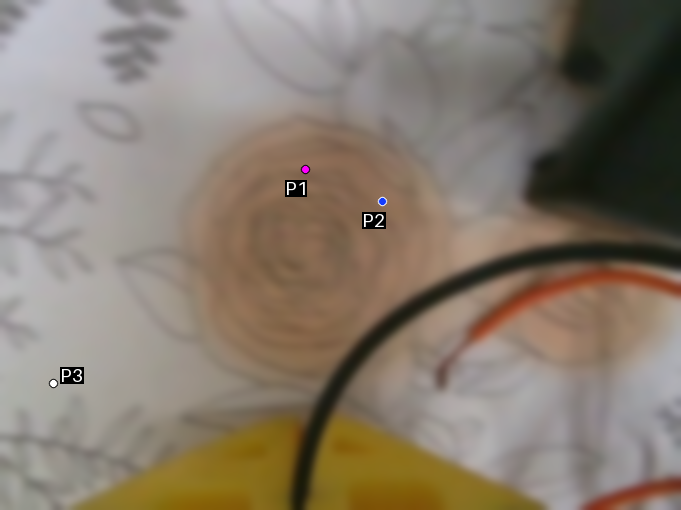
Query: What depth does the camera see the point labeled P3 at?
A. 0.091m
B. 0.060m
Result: A
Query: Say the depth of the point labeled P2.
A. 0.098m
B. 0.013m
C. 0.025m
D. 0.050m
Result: A
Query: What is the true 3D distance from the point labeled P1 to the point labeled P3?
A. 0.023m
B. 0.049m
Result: B
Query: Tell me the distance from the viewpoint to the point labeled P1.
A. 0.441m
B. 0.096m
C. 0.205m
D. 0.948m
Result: B
